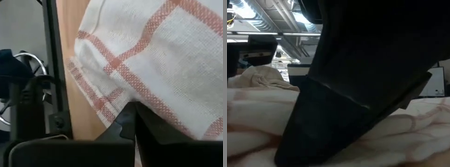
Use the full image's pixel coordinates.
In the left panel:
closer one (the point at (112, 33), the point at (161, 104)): The point at (161, 104)
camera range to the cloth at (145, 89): 9.3 cm
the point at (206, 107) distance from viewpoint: 8.1 cm
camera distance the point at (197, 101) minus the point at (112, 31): -2.9 cm
